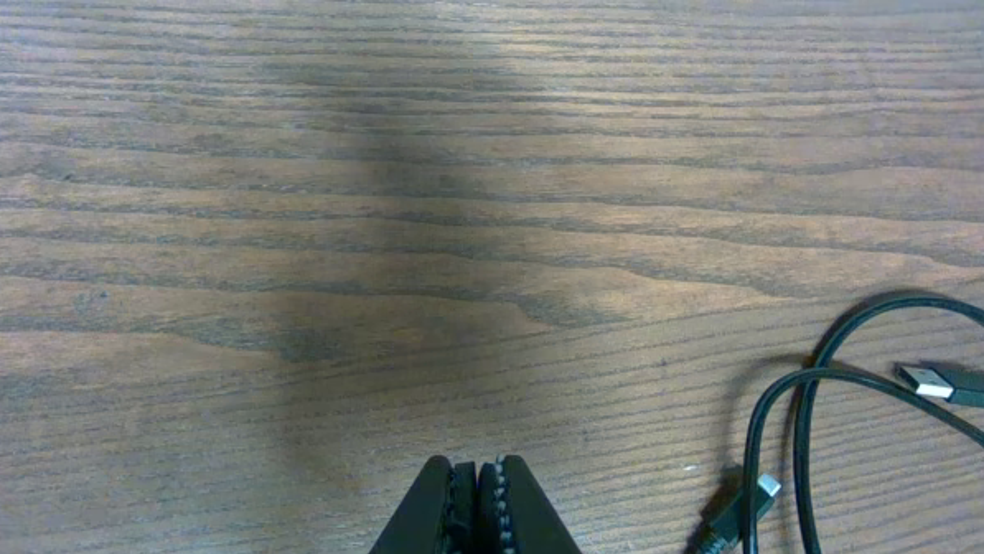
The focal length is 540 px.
To line the gripper up with the smaller plug at (x=765, y=487), it needs to move 10 cm right.
With respect to the gripper tips, the lateral displacement of the silver-tipped plug at (x=928, y=380) is 17 cm right.
According to the wrist camera, the smaller plug at (x=765, y=487) sits relative to the claw's center line at 6 cm down.
